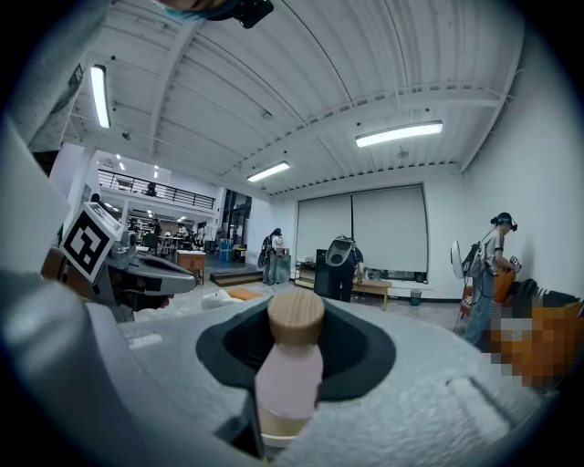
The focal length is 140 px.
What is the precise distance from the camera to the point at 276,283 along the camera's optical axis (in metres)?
3.87

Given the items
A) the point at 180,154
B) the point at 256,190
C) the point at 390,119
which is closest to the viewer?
the point at 390,119

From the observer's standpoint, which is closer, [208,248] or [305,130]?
[305,130]

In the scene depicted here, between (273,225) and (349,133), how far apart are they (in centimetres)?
387.4

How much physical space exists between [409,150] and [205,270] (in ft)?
19.35

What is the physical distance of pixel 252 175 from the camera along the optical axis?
3008 mm

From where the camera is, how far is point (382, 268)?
9.611 feet

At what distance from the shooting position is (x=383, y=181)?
2927 mm

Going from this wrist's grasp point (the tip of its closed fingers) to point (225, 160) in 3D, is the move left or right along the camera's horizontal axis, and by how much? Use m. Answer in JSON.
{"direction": "left", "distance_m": 1.642}

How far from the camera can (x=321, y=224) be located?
4.12 metres

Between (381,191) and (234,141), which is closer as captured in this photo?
(234,141)

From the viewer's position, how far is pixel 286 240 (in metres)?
4.62

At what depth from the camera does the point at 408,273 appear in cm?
256.4

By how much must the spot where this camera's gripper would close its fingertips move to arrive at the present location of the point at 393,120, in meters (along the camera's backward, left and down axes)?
(-1.362, -1.494, -1.707)

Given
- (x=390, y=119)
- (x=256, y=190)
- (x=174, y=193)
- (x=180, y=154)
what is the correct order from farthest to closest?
(x=174, y=193) → (x=256, y=190) → (x=180, y=154) → (x=390, y=119)

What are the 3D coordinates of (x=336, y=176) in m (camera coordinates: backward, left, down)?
(-3.545, -1.127, -1.478)

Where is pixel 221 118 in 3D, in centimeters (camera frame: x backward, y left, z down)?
(-165.7, 117.3, -178.0)

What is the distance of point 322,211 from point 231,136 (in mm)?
3103

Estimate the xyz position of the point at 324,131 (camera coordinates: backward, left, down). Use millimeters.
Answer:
(-1773, -436, -1475)

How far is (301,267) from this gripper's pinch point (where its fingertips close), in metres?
4.11

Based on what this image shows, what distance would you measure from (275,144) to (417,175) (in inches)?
127.27

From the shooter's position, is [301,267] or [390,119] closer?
[390,119]

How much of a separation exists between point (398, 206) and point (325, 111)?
2703mm

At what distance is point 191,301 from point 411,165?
546.6 cm

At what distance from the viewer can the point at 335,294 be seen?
2.14 m

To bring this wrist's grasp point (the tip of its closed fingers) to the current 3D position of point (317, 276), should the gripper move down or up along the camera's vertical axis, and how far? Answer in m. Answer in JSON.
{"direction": "down", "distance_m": 1.057}

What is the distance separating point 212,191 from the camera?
7957mm
